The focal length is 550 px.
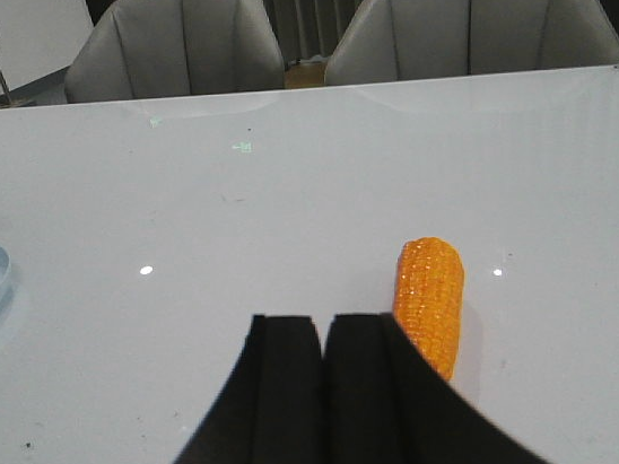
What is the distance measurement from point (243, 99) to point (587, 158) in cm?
52.8

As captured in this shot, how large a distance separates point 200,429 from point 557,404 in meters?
0.282

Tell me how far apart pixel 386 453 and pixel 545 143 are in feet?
1.897

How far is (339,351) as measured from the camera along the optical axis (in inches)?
3.93

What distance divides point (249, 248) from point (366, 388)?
0.405m

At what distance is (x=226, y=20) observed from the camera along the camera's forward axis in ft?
3.765

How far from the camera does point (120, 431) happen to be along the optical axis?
0.337m

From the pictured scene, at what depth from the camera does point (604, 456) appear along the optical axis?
0.280 meters

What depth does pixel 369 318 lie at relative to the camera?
11.0cm

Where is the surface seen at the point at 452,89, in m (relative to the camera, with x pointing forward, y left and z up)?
(0.783, -0.203, 0.202)

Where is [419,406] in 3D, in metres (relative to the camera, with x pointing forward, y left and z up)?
(0.082, -0.016, -0.025)

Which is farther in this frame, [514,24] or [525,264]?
[514,24]

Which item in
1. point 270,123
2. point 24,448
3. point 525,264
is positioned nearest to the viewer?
point 24,448

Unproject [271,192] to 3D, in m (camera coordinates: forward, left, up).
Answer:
(0.582, 0.040, 0.042)

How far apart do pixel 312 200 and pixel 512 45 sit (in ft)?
1.860

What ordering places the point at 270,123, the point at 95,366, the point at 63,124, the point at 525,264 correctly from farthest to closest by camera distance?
1. the point at 63,124
2. the point at 270,123
3. the point at 525,264
4. the point at 95,366

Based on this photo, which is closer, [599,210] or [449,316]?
[449,316]

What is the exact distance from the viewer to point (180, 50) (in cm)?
122.0

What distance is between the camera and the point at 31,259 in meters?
0.531

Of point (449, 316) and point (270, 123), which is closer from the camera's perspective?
point (449, 316)

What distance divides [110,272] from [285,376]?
432mm

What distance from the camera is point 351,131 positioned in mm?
699

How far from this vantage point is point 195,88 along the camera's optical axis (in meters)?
1.241
